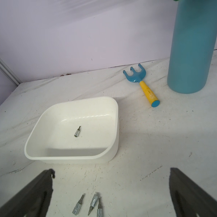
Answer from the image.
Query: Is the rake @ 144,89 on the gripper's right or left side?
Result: Right, that's it.
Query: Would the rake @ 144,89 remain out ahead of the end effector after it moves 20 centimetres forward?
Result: Yes.
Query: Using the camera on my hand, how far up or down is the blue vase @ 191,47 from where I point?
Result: Nudge it 7.7 centimetres up.
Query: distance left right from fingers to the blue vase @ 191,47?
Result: Maybe 17.5 centimetres right.
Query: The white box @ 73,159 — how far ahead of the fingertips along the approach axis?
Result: The white box @ 73,159: 11.4 centimetres.
